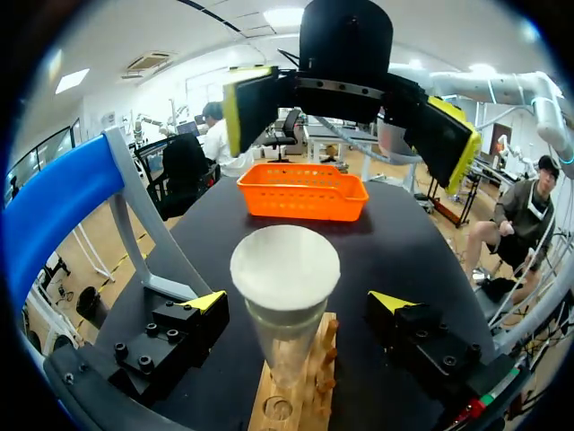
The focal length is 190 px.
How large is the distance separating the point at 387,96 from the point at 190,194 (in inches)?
48.29

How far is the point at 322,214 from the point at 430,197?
7.874 feet

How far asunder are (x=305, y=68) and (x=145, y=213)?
20.5cm

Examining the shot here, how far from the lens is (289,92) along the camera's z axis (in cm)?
11.0

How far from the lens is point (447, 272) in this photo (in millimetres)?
288

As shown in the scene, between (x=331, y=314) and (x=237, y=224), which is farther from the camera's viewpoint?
(x=237, y=224)

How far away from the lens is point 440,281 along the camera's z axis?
27.3cm

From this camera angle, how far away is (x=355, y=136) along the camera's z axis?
160.3cm

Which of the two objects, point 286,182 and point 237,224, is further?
point 286,182

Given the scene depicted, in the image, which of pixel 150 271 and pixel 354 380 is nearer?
pixel 354 380

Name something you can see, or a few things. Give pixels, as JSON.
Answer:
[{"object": "white stopper", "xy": [284, 270]}]

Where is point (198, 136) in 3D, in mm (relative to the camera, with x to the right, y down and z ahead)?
(-1148, -1044, 1864)

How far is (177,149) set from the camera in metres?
0.91

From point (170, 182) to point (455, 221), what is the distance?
2797 mm

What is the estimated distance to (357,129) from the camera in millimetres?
2051

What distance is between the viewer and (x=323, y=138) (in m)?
1.54

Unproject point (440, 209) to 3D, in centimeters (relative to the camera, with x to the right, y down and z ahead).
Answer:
(183.2, -18.6, 189.6)

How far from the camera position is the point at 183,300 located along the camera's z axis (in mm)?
252
